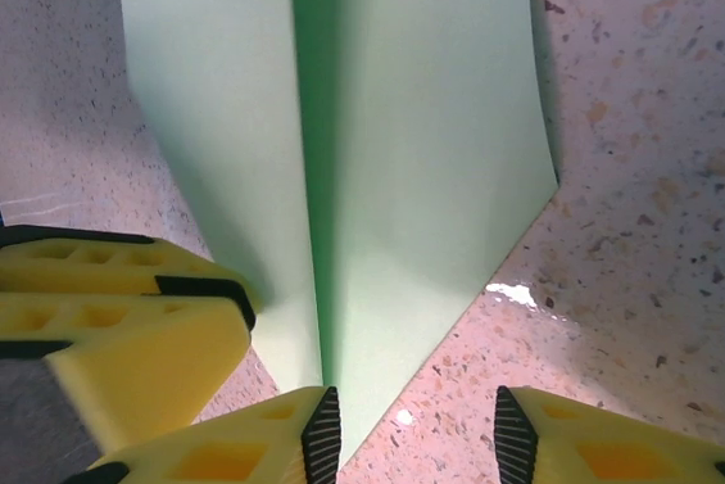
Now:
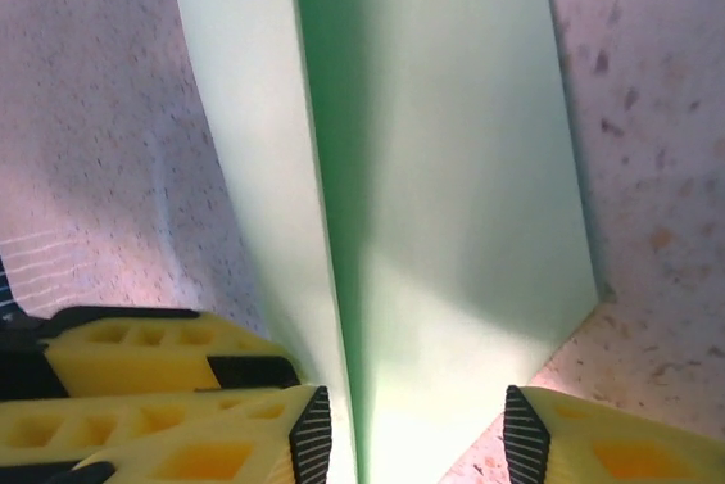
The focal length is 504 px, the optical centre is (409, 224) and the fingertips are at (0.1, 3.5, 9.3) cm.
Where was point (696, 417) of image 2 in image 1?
[628, 289]
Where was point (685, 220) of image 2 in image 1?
[617, 91]
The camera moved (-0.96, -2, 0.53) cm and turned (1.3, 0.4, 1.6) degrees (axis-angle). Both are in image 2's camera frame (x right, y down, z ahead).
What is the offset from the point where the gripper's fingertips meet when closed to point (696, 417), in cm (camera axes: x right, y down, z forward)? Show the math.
Same point in image 1: (628, 289)
Lens distortion: small
With the camera's turn undone = (628, 289) rotated by (-1.3, -0.4, -1.6) degrees = (626, 294)
Shift in y = 294 - 417 = -123 px
Pixels from centre = 294 - 224 = 70 px
Depth = (focal length * move down - pixels from centre * move ahead) / shift = (504 * (-2) - 70 * 0.53) / (-123) = (-1008 - 37.1) / (-123) = -1045.1 / (-123) = 8.5 cm
Right of the camera = (x - centre x) * depth / focal length = (696 - 409) * 8.5 / 504 = 4.8 cm
Down from the camera = (y - centre y) * depth / focal length = (417 - 224) * 8.5 / 504 = 3.3 cm
Offset = (right, down, depth) - fingertips = (4.8, 3.3, 8.5) - (0.1, 3.5, 9.3) = (4.7, -0.2, -0.8) cm
Would the fingertips close on that exact spot? maybe
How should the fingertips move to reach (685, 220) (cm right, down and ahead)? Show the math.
Same point in image 1: (617, 91)
Lens distortion: small
With the camera's turn undone = (617, 91) rotated by (-1.3, -0.4, -1.6) degrees = (608, 98)
Shift in y = 98 - 220 = -122 px
Pixels from centre = 98 - 224 = -126 px
Depth = (focal length * move down - pixels from centre * move ahead) / shift = (504 * (-2) - (-126) * 0.53) / (-122) = (-1008 - (-66.78)) / (-122) = -941.22 / (-122) = 7.7 cm
Right of the camera = (x - centre x) * depth / focal length = (685 - 409) * 7.7 / 504 = 4.2 cm
Down from the camera = (y - centre y) * depth / focal length = (220 - 224) * 7.7 / 504 = -0.1 cm
Offset = (right, down, depth) - fingertips = (4.2, -0.1, 7.7) - (0.1, 3.5, 9.3) = (4.1, -3.6, -1.6) cm
Would the fingertips close on that exact spot? no
